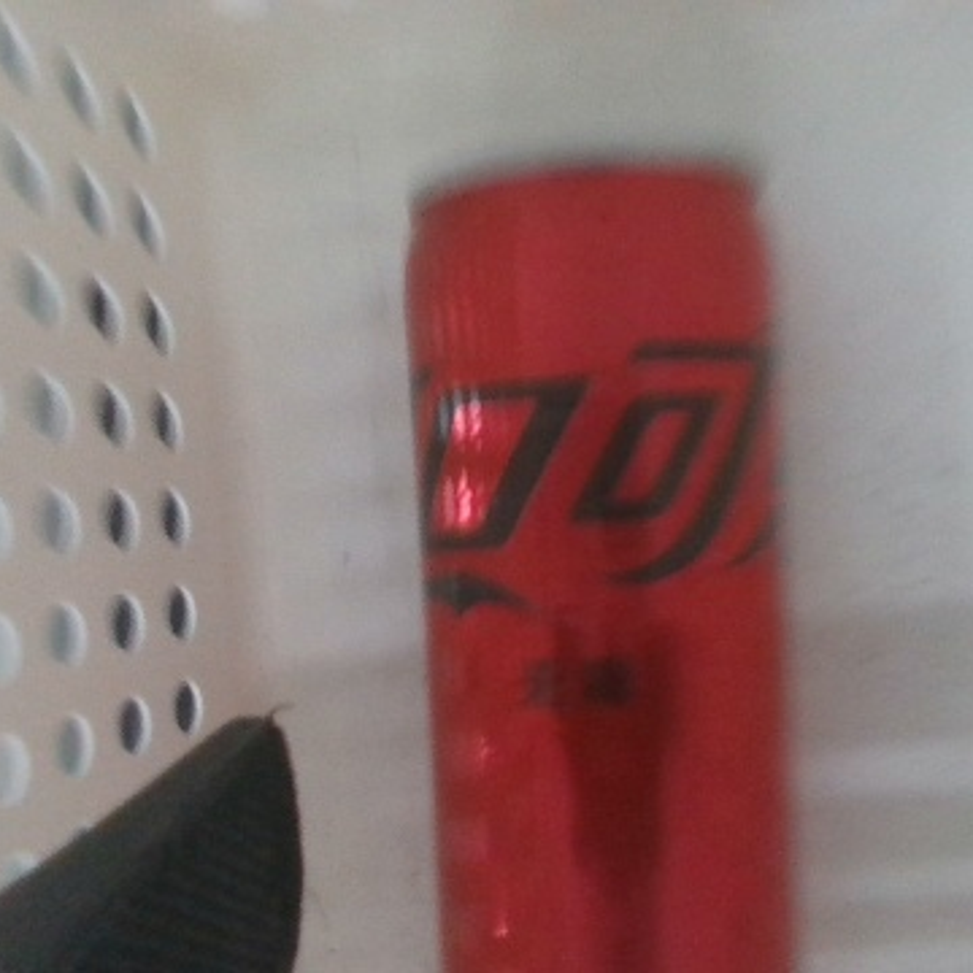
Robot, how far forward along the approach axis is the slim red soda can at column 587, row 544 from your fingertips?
approximately 0.057m
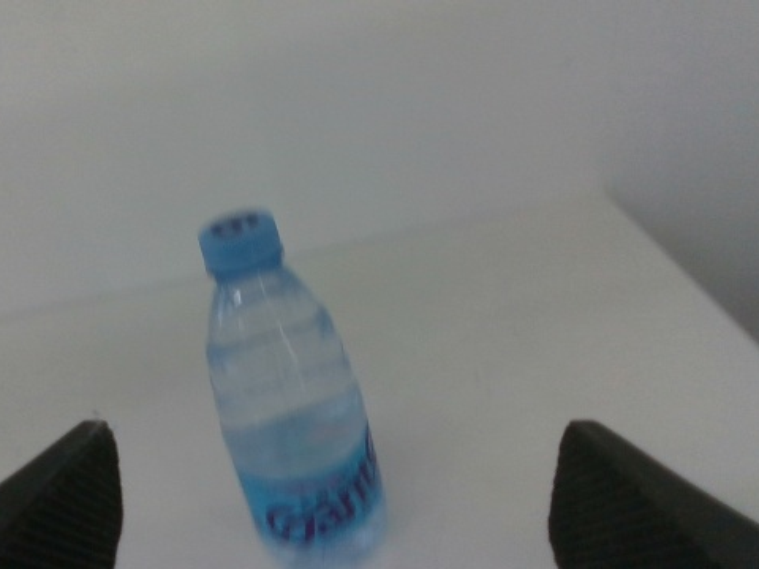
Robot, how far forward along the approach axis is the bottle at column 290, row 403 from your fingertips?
approximately 0.157m
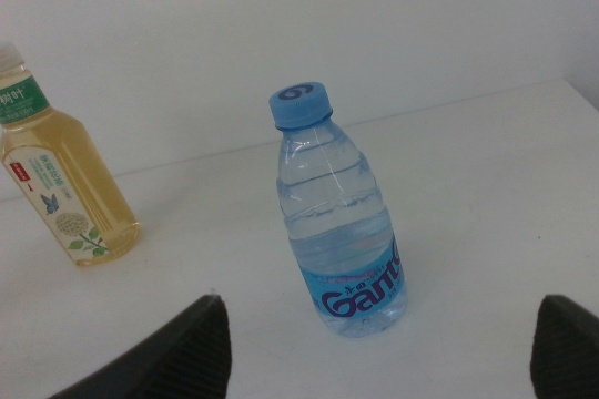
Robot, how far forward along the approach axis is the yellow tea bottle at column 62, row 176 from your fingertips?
approximately 0.312m
